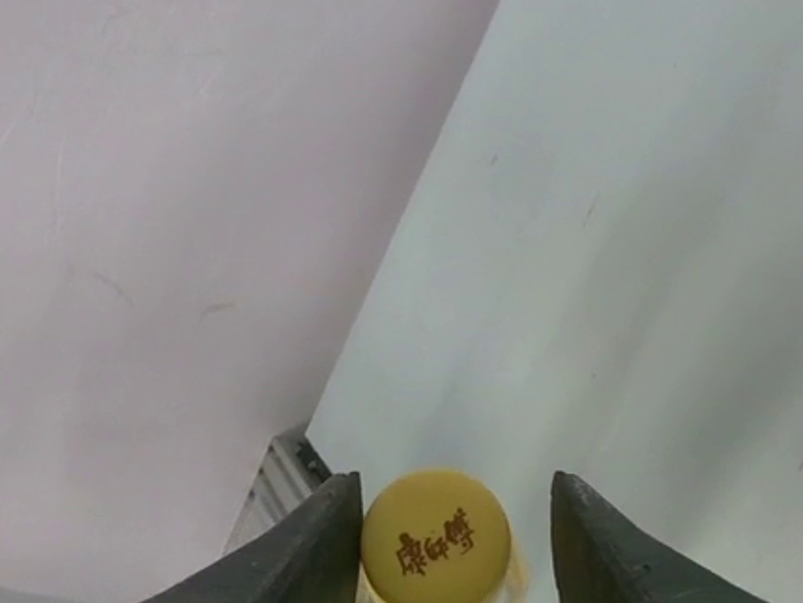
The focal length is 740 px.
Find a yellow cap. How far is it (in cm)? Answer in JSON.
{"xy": [435, 530], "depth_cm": 14.1}
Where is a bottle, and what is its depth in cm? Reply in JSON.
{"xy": [442, 588], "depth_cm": 14.0}
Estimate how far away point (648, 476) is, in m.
0.433
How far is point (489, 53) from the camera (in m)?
0.664
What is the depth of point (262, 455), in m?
0.824
